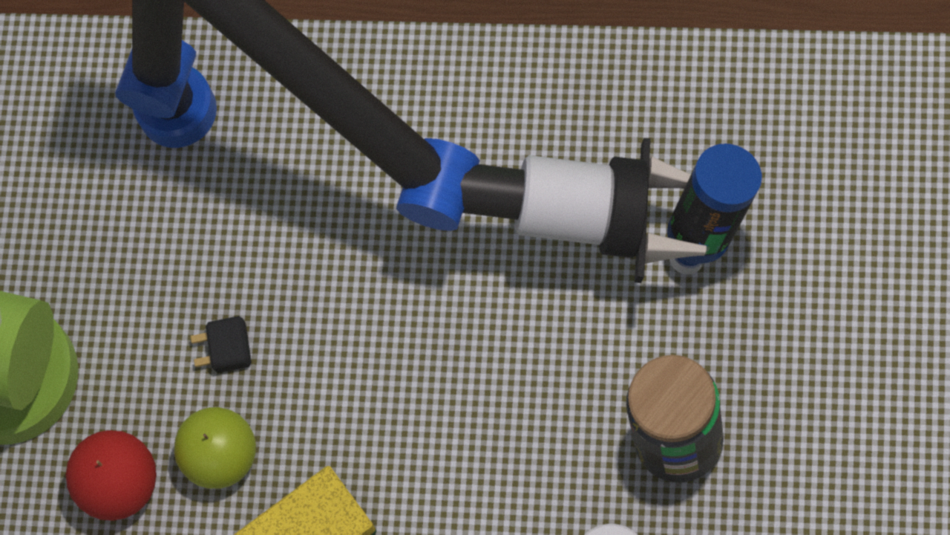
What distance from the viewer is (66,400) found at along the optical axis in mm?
2309

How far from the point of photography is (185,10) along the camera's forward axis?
318.6 cm

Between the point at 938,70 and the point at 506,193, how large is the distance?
428 mm

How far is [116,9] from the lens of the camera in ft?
10.490

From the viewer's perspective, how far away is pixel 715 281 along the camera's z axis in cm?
229.0

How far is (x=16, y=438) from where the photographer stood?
7.551 feet

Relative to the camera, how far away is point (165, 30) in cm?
214.7

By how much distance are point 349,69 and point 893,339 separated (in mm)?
550

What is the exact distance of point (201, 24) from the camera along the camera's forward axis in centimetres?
242.8

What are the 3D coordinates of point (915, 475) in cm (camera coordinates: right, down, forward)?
(37.2, 17.6, 221.4)

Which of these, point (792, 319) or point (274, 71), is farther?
point (792, 319)

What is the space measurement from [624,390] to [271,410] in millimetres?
310

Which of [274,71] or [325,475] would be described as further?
[325,475]

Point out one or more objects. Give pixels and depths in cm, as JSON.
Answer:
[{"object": "bottle", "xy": [714, 203], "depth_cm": 213.5}]

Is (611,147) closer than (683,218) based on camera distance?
No

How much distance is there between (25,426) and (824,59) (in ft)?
2.550

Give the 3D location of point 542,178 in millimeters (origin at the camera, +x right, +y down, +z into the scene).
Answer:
(56, -73, 2173)

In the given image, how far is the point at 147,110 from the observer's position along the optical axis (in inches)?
91.47
